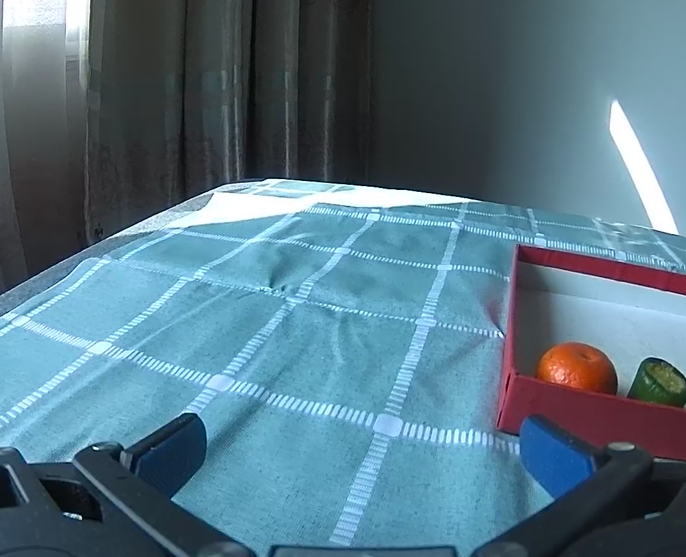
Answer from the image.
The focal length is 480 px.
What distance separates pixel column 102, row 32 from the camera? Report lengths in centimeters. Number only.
64.5

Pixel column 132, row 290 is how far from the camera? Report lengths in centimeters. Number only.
34.1

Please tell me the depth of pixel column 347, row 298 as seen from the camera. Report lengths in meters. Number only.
0.339

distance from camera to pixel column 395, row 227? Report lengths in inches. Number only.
19.3

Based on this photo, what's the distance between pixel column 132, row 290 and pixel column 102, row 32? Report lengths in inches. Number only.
22.5

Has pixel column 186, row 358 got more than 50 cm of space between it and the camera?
no

